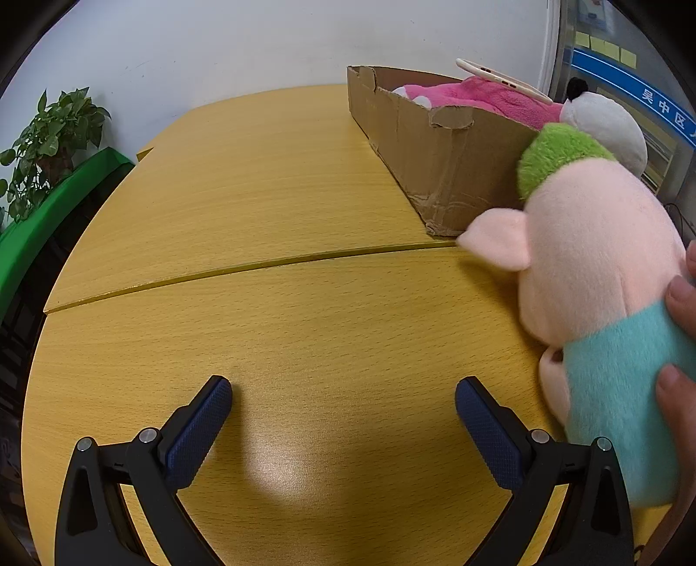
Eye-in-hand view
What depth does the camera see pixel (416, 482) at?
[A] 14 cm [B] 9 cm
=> B
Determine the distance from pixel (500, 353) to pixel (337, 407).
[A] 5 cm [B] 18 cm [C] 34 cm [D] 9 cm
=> D
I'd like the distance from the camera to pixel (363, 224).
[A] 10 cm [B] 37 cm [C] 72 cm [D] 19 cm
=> D
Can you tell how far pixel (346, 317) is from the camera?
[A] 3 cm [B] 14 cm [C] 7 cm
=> B
